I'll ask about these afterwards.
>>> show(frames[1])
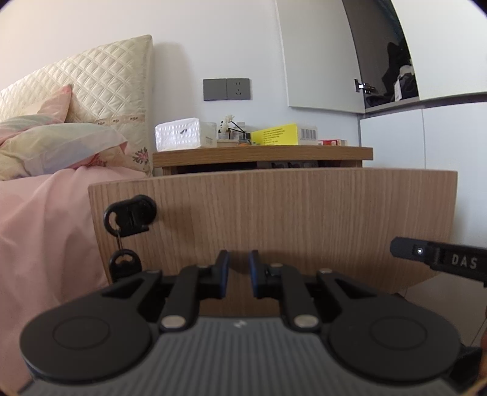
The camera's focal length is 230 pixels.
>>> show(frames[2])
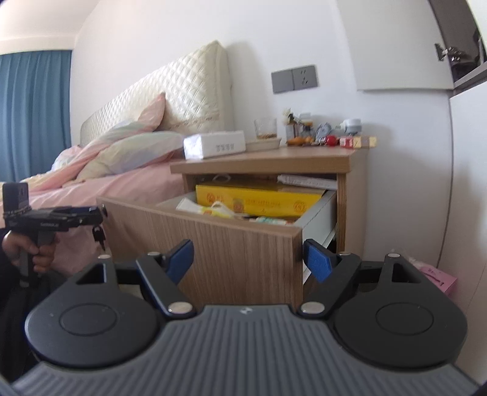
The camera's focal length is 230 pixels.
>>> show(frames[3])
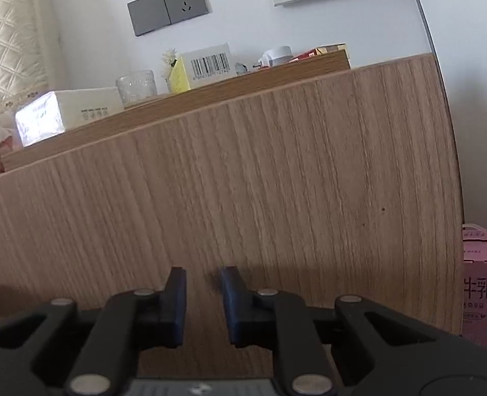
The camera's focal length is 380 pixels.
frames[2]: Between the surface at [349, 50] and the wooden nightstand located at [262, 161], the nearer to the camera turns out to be the wooden nightstand located at [262, 161].
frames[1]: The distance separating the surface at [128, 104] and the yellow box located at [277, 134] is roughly 52.5 cm.
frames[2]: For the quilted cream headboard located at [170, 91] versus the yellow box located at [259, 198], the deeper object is the quilted cream headboard.
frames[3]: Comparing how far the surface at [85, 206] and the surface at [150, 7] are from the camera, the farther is the surface at [150, 7].
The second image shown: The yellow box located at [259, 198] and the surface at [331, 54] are 58.8 cm apart.
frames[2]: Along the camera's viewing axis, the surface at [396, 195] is 62.5 cm out.
